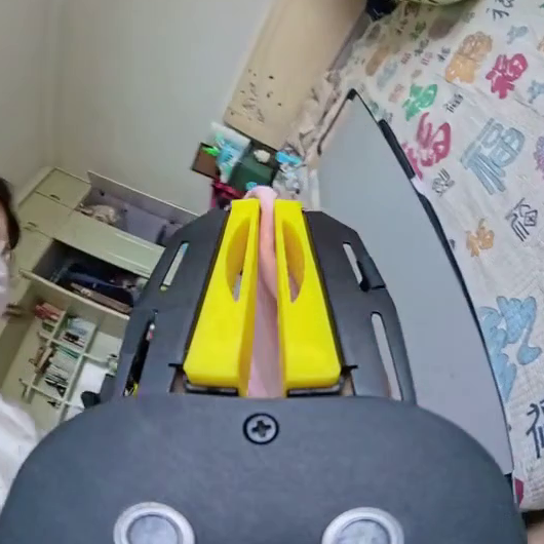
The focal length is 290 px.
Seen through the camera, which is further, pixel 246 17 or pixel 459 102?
pixel 246 17

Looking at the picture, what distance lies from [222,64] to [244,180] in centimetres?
95.5

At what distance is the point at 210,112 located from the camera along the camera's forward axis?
2.126 meters

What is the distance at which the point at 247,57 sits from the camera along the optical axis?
1722mm

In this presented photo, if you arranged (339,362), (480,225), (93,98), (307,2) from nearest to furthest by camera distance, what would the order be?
(339,362)
(480,225)
(307,2)
(93,98)

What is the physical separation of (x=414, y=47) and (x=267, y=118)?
4.667 feet

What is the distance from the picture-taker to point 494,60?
0.498 metres

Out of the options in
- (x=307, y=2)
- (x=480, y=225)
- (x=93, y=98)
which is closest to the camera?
(x=480, y=225)

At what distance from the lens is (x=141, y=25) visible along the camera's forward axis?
59.41 inches

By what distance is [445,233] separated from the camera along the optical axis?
0.641 meters

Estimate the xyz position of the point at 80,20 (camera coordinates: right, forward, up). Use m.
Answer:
(-1.600, 1.410, 1.939)

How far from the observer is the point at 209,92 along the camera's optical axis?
6.503 ft

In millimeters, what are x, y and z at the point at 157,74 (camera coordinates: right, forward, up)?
(-949, 1855, 1558)

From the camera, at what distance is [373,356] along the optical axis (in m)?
0.068

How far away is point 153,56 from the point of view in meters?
1.730

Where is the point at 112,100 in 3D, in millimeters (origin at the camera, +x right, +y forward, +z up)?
(-1469, 2046, 1482)

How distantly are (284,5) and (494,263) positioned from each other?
198.0 cm

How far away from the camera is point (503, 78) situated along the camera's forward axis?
0.477 metres

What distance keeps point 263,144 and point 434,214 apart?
6.278 feet

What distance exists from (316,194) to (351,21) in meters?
1.265

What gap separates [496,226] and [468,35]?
66.4 cm

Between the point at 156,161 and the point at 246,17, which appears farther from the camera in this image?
the point at 156,161

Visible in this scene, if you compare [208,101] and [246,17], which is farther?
[208,101]
